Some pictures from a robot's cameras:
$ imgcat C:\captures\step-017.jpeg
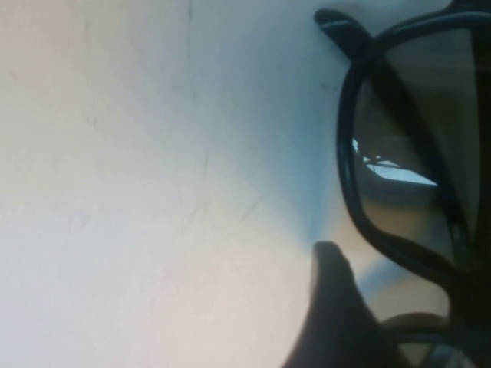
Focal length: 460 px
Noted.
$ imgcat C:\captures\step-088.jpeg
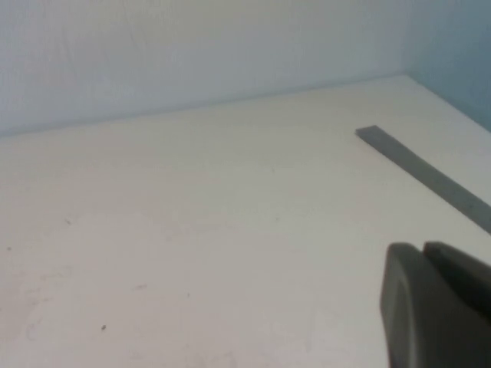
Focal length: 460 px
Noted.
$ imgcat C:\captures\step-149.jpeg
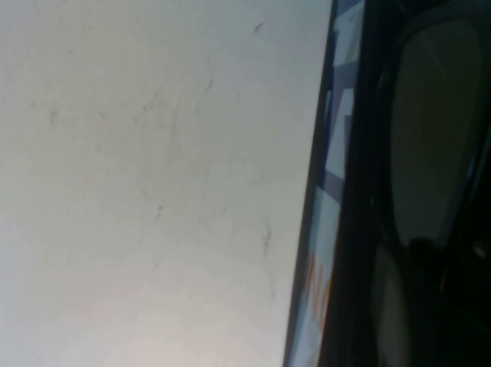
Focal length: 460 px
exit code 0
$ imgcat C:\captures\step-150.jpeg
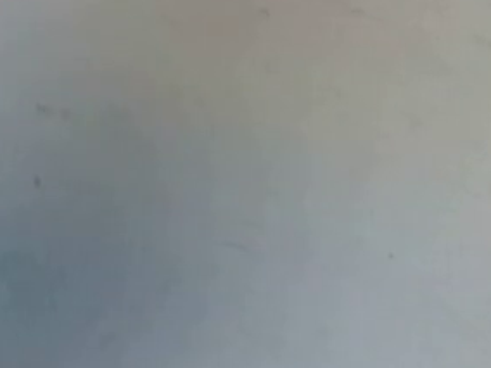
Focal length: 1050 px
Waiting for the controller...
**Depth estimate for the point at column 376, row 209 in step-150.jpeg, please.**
0.321 m.

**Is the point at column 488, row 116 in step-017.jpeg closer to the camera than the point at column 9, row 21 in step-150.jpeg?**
Yep.

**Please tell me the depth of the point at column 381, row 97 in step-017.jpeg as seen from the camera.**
0.126 m.

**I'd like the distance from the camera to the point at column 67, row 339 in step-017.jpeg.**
0.146 m.

